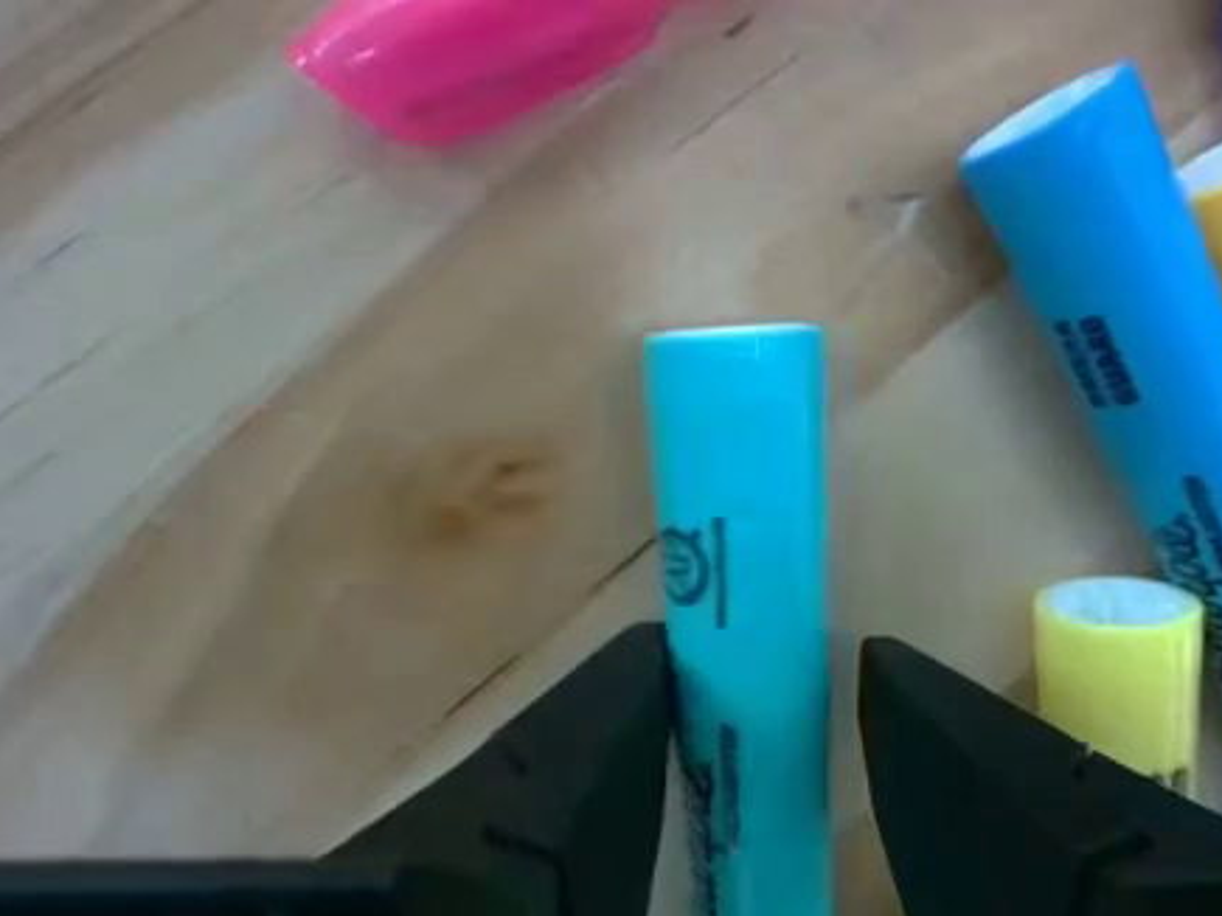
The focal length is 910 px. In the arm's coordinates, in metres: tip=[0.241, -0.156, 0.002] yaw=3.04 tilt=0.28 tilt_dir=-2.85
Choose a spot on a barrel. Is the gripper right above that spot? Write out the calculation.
Barrel: pixel (748, 746)
Going straight down, the gripper lands at: (758, 672)
Gap right in the image ~ -0.006 m
Gap up in the image ~ -0.002 m
Image right, in the arm's axes = (cos(yaw), sin(yaw)) = (cos(3.04), sin(3.04)) = (-0.995, 0.101)
Image up, in the arm's axes = (-sin(yaw), cos(yaw)) = (-0.101, -0.995)
Move = gap right * image right + gap up * image up = -0.006 * (-0.995, 0.101) + (-0.002) * (-0.101, -0.995) = (0.006, 0.001) m
Goal = tip + move = (0.241, -0.156) + (0.006, 0.001) = (0.247, -0.155) m
Distance to move = sqrt(0.006**2 + 0.001**2) = 0.006 m
Lined up (within 0.02 m)? 0.006 < 0.02, so yes
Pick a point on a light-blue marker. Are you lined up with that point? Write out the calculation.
Light-blue marker: pixel (734, 563)
Going straight down, the gripper lands at: (758, 672)
Gap right in the image ~ -0.008 m
Gap up in the image ~ 0.018 m
Image right, in the arm's axes = (cos(yaw), sin(yaw)) = (cos(3.04), sin(3.04)) = (-0.995, 0.101)
Image up, in the arm's axes = (-sin(yaw), cos(yaw)) = (-0.101, -0.995)
Move = gap right * image right + gap up * image up = -0.008 * (-0.995, 0.101) + 0.018 * (-0.101, -0.995) = (0.006, -0.019) m
Goal = tip + move = (0.241, -0.156) + (0.006, -0.019) = (0.247, -0.175) m
Distance to move = sqrt(0.006**2 + (-0.019)**2) = 0.01992 m
Lined up (within 0.02 m)? 0.01992 < 0.02, so yes
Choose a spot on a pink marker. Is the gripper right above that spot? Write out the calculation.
Pink marker: pixel (470, 57)
Going straight down, the gripper lands at: (758, 672)
Gap right in the image ~ -0.030 m
Gap up in the image ~ 0.065 m
Image right, in the arm's axes = (cos(yaw), sin(yaw)) = (cos(3.04), sin(3.04)) = (-0.995, 0.101)
Image up, in the arm's axes = (-sin(yaw), cos(yaw)) = (-0.101, -0.995)
Move = gap right * image right + gap up * image up = -0.030 * (-0.995, 0.101) + 0.065 * (-0.101, -0.995) = (0.023, -0.068) m
Goal = tip + move = (0.241, -0.156) + (0.023, -0.068) = (0.264, -0.224) m
Distance to move = sqrt(0.023**2 + (-0.068)**2) = 0.072 m
Lined up (within 0.02 m)? 0.072 >= 0.02, so no
